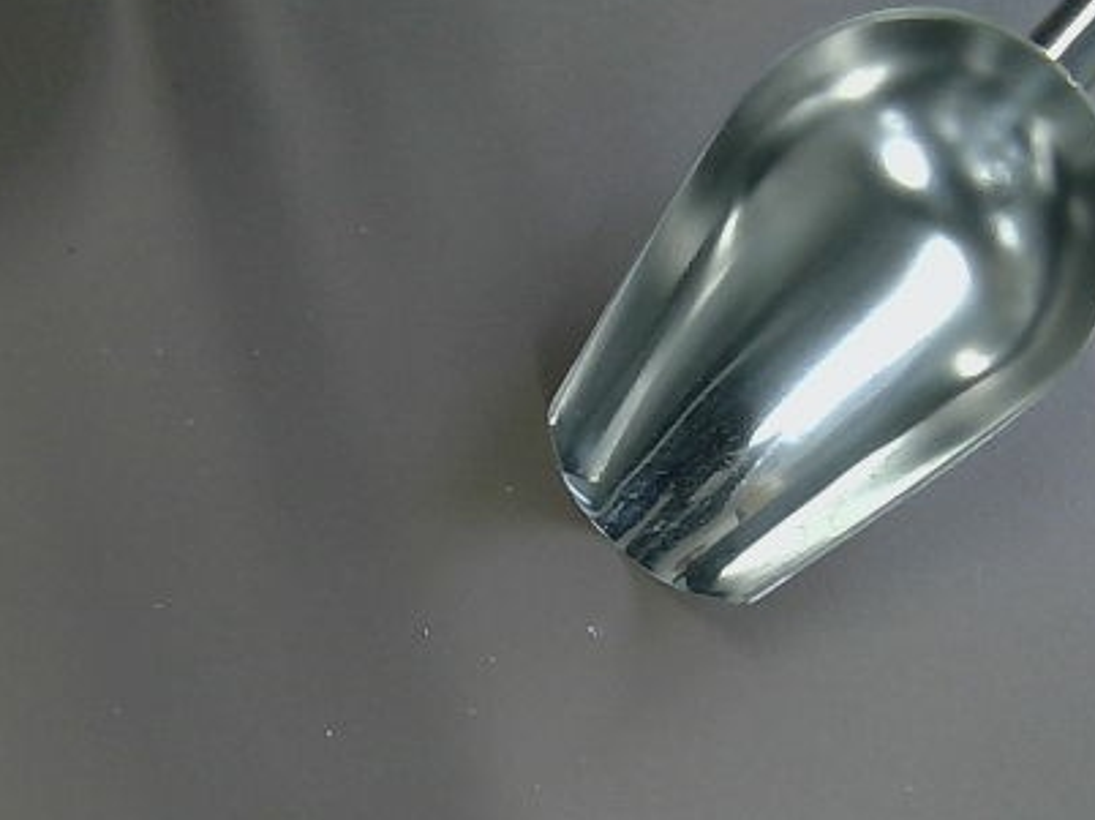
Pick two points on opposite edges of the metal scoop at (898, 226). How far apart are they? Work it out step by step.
True span: about 10.2 cm
Opposite edges: (732, 113), (1078, 350)
Span in pixels = sqrt((1078 - 732)^2 + (350 - 113)^2) = 419 px
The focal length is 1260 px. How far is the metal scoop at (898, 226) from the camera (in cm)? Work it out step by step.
Depth = focal length * true span / span in pixels = 1260 * 10.2 / 419 = 30.7 cm
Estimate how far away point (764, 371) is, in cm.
29.7
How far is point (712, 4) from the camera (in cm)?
32.4
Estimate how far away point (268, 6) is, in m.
0.33
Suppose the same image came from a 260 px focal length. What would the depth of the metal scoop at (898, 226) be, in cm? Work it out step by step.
Depth = focal length * true span / span in pixels = 260 * 10.2 / 419 = 6.3 cm
